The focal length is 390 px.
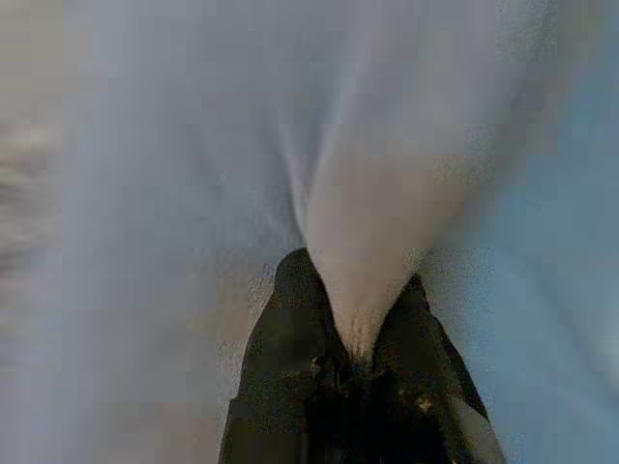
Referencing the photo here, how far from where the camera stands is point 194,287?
0.092 metres

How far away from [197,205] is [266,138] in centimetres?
2.2

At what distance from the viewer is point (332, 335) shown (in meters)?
0.064

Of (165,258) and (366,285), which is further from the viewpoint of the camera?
(165,258)

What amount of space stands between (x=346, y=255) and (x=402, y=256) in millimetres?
10

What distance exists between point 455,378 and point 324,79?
0.193ft

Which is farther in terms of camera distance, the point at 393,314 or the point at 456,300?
the point at 456,300

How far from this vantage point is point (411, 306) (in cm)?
6.8

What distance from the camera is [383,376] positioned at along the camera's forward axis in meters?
0.061

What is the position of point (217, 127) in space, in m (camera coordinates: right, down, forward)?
(-0.020, -0.023, 0.087)

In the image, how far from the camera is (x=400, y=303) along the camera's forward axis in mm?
68

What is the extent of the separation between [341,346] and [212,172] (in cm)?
4.8

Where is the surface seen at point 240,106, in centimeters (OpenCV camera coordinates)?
(-1.5, -2.7, 8.5)

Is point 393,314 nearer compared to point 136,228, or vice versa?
point 393,314

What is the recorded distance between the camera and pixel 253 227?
9.0 centimetres

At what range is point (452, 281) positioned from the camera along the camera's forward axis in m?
0.100

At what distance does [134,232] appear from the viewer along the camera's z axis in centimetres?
9.1

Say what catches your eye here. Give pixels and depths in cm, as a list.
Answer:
- grey pillow [319, 156]: 7.9 cm
